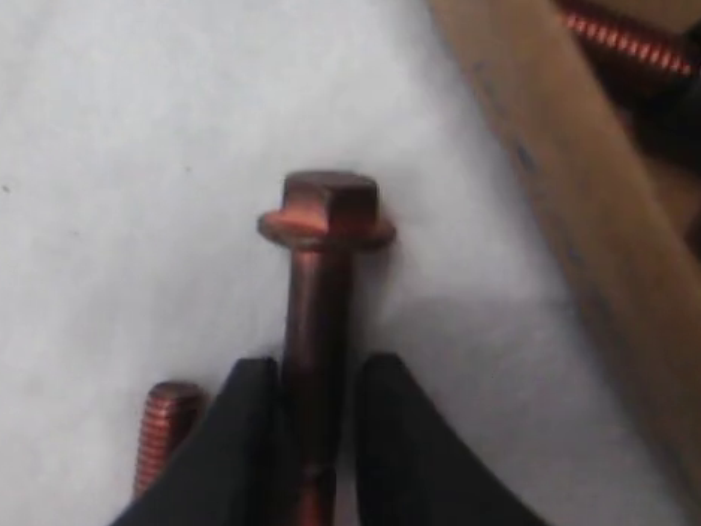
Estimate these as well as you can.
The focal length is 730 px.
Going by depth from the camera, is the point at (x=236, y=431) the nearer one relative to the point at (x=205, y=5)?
Yes

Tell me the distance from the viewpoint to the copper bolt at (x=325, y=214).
I'd say 10.0 centimetres.

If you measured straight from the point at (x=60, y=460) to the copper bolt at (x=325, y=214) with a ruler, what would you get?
Straight line: 6.8 centimetres.

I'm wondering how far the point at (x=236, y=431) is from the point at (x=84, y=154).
Estimated: 5.5 centimetres.

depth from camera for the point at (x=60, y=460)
12.9 centimetres, roughly.

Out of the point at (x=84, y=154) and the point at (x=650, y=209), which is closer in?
The point at (x=650, y=209), I think.

